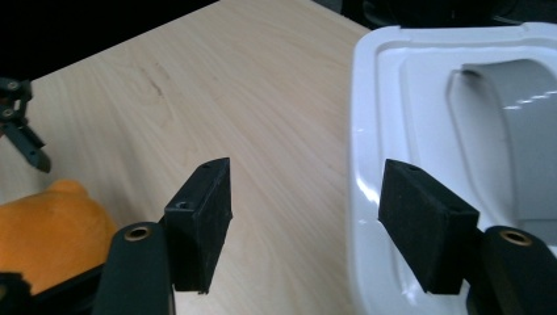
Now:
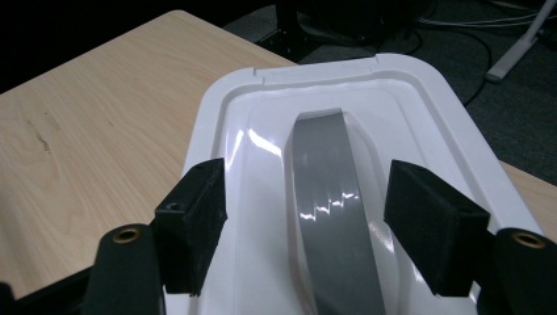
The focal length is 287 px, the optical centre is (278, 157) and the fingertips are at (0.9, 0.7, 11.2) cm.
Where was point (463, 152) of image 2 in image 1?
out of view
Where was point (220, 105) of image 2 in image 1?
[373, 55]
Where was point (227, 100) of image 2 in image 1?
[377, 52]
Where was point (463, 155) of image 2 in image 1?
out of view
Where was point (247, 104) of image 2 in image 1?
[392, 58]
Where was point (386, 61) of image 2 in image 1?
[535, 29]
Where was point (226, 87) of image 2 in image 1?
[377, 40]
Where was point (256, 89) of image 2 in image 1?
[403, 46]
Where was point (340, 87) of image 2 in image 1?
[486, 50]
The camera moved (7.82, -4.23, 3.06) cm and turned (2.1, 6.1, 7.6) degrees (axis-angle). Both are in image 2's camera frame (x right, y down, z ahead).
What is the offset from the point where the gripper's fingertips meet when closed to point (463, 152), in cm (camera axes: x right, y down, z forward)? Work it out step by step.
Same point in image 1: out of view, so can't triangulate
Depth ≈ 16.9 cm
Right of the camera = (x − centre x) × depth ÷ focal length = (463 − 278) × 16.9 ÷ 287 = 10.9 cm
Down from the camera = (y − centre y) × depth ÷ focal length = (152 − 157) × 16.9 ÷ 287 = -0.3 cm
From the fingertips = (right, down, depth) − fingertips = (10.9, -0.3, 16.9) − (0.9, 0.7, 11.2) = (10.0, -1.0, 5.7) cm
If I closed now, would that point be between the fingertips? no
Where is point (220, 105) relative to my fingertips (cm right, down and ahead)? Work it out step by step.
Same point in image 1: (373, 55)
Lens distortion: small
Without the rotation = (373, 55) rotated by (-2.1, -6.1, -7.6) degrees = (326, 60)
Shift in x = 326 − 220 = 106 px
Pixels from centre = 326 − 278 = 48 px
Depth = (focal length × move right − pixels from centre × move ahead) ÷ shift = (287 × 7.82 − 48 × 3.06) ÷ 106 = (2244.34 − 146.88) ÷ 106 = 2097.46 ÷ 106 = 19.8 cm
Right of the camera = (x − centre x) × depth ÷ focal length = (220 − 278) × 19.8 ÷ 287 = -4.0 cm
Down from the camera = (y − centre y) × depth ÷ focal length = (105 − 157) × 19.8 ÷ 287 = -3.6 cm
From the fingertips = (right, down, depth) − fingertips = (-4.0, -3.6, 19.8) − (0.9, 0.7, 11.2) = (-4.9, -4.3, 8.6) cm
If I closed now, would that point be between the fingertips? no
